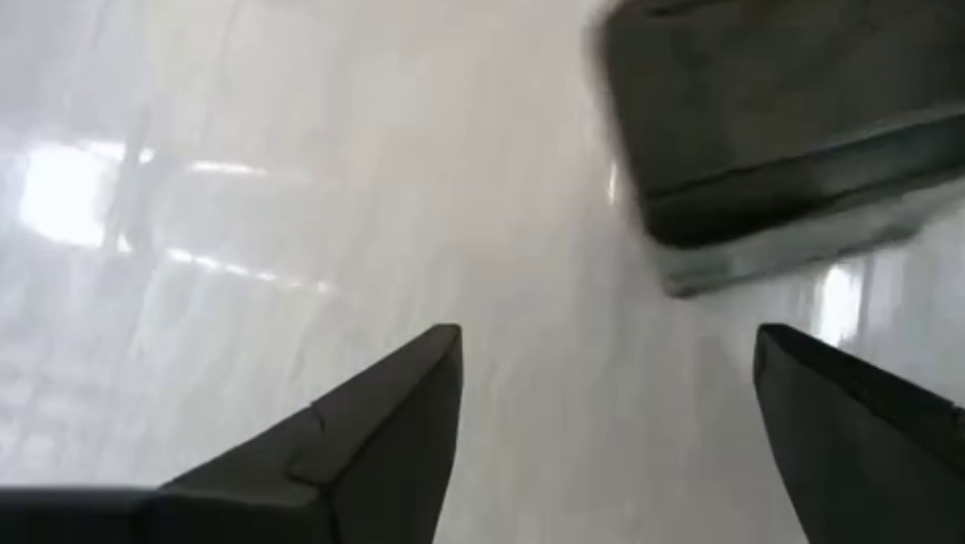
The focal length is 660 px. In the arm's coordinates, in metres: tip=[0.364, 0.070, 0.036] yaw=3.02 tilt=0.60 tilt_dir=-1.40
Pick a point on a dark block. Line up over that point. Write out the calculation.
Dark block: at (893, 68)
Going straight down, the gripper lands at: (630, 358)
Offset right in the picture: about 0.032 m
Offset up in the picture: about 0.023 m
Picture right, in the arm's axes = (cos(yaw), sin(yaw)) = (cos(3.02), sin(3.02)) = (-0.993, 0.121)
Picture up, in the arm's axes = (-sin(yaw), cos(yaw)) = (-0.121, -0.993)
Move = offset right * picture right + offset up * picture up = 0.032 * (-0.993, 0.121) + 0.023 * (-0.121, -0.993) = (-0.035, -0.019) m
Target = tip + move = (0.364, 0.070) + (-0.035, -0.019) = (0.329, 0.051) m
Distance to move = sqrt((-0.035)^2 + (-0.019)^2) = 0.040 m
Lined up before moving (within 0.02 m)? 0.040 >= 0.02, so no
